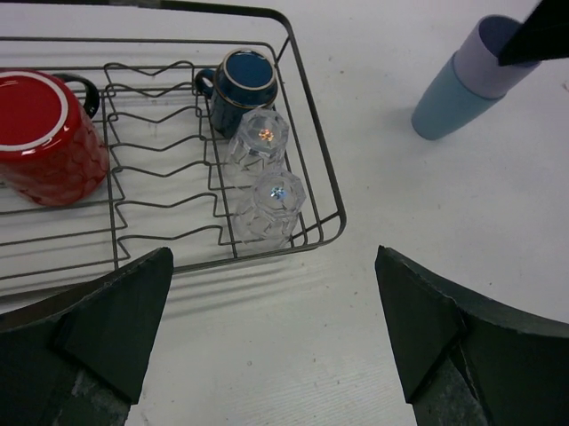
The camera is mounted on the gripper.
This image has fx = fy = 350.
the red mug at <54, 154> left/right of gripper:
left
fingertip distance (the dark blue mug at <242, 84>):
22.5 cm
fingertip-to-dish rack at <164, 195> distance:
25.8 cm
the red mug at <54, 154> forward distance from tips along the approach axis:
12.6 cm
